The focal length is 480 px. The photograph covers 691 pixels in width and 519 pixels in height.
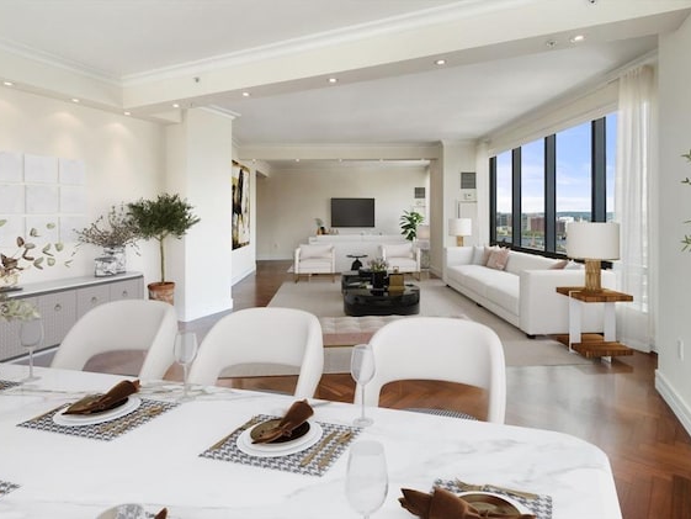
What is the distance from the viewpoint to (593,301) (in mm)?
4162

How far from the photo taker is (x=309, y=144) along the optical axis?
9.74 m

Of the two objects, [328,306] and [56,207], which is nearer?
[56,207]

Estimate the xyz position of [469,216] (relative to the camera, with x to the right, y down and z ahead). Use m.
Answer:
(2.38, -0.82, 9.29)

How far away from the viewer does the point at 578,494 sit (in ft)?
3.04

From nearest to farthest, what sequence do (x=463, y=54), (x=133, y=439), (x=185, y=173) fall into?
(x=133, y=439) → (x=463, y=54) → (x=185, y=173)

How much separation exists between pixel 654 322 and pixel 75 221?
229 inches

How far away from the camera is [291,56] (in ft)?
13.8

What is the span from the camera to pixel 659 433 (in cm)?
278

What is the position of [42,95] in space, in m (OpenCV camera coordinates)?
(-2.93, -1.58, 4.65)

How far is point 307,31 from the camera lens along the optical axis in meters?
3.92

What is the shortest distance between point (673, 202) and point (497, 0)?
1.77 m

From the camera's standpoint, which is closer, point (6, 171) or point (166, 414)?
point (166, 414)

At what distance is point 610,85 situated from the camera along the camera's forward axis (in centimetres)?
537

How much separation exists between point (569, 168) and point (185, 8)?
5431 mm

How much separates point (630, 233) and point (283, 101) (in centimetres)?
436

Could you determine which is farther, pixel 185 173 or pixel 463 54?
pixel 185 173

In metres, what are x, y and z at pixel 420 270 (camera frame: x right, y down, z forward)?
(1.52, 0.23, 9.85)

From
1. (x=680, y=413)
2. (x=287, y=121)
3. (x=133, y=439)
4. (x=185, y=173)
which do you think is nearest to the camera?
(x=133, y=439)

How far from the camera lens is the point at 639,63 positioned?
15.5 ft

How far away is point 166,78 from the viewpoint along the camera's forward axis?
16.0 ft

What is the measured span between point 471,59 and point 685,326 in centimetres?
235

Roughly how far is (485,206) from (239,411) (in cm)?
867
